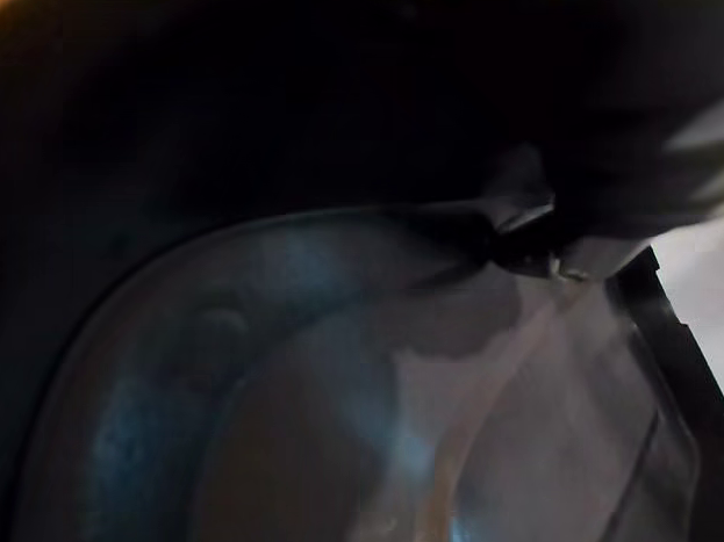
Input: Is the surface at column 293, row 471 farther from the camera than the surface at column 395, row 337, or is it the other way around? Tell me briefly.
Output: Looks like the surface at column 395, row 337.
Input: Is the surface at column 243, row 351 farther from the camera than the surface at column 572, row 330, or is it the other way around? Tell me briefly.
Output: Looks like the surface at column 572, row 330.
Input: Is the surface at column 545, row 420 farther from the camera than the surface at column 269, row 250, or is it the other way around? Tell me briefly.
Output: Looks like the surface at column 545, row 420.
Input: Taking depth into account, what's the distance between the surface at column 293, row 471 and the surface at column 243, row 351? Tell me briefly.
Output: Roughly 24 mm.
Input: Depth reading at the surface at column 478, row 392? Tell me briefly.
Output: 98 mm, roughly.
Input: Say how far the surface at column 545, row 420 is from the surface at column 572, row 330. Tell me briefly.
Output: It comes to 38 mm.
